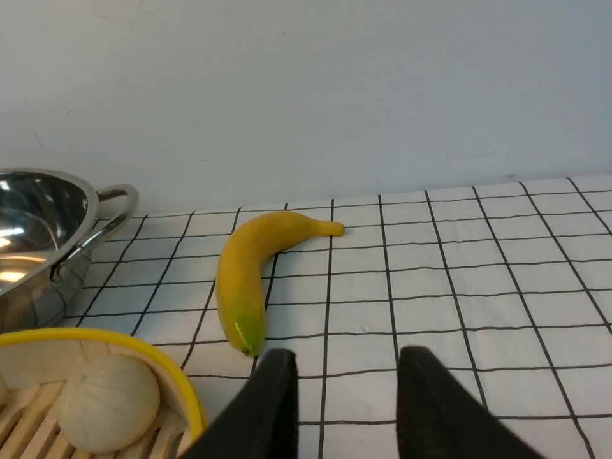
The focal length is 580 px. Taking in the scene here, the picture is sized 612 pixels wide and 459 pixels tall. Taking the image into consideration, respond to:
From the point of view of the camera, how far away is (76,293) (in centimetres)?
46.3

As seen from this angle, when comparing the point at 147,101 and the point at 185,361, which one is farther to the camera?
the point at 147,101

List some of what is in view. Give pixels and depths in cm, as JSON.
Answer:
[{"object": "steamer", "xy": [59, 333], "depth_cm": 34.7}]

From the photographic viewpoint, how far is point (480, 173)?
1.896 ft

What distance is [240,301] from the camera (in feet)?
1.319

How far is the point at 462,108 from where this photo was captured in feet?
1.785

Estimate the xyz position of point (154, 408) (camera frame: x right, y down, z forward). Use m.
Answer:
(-0.081, 0.096, 0.312)

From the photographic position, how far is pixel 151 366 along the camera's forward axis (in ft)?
1.081

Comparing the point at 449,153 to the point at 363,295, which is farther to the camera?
the point at 449,153

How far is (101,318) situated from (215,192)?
191 mm

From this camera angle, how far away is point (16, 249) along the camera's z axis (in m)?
0.534

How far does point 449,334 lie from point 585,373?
0.086m

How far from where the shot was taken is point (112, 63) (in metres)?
0.535

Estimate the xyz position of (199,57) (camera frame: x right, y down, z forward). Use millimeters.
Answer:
(-95, -155, 529)

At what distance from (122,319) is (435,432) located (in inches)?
15.72

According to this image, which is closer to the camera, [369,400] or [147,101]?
[369,400]

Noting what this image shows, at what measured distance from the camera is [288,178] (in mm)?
587

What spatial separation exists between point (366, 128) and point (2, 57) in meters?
0.336
